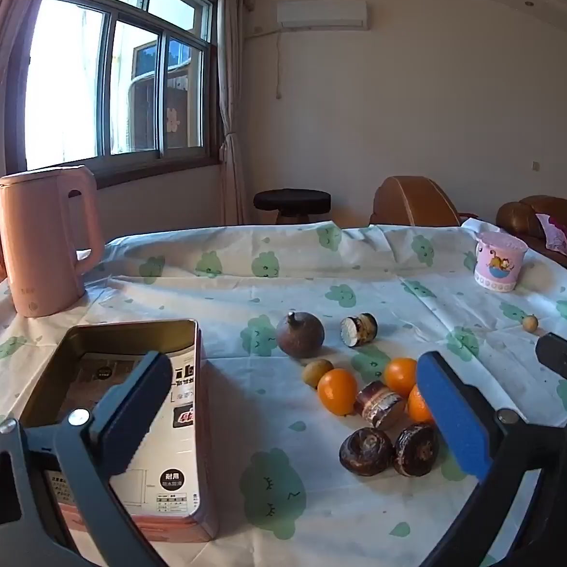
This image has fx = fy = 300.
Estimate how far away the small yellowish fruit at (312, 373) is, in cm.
27.1
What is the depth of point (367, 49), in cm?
198.7
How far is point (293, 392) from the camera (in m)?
0.25
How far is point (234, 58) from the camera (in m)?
1.94
